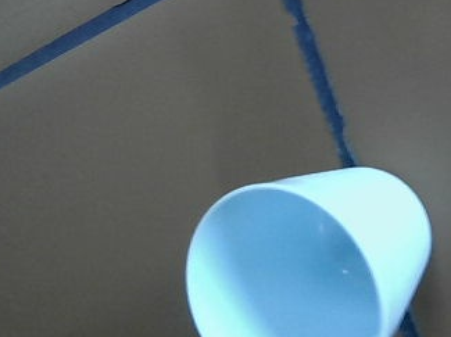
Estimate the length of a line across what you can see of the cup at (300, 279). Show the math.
Physical size ≈ 10.2 cm
Endpoints: (201, 336), (423, 210)
Size in pixels = √((423 − 201)² + (336 − 210)²) = 255 px
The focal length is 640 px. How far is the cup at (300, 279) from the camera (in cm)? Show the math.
Depth = focal length × physical size / size in pixels = 640 × 10.2 / 255 = 25.6 cm
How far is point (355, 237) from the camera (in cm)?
20.3
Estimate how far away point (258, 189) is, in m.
0.216
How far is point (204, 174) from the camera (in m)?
0.331
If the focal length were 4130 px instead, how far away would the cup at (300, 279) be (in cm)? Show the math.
Depth = focal length × physical size / size in pixels = 4130 × 10.2 / 255 = 165.2 cm
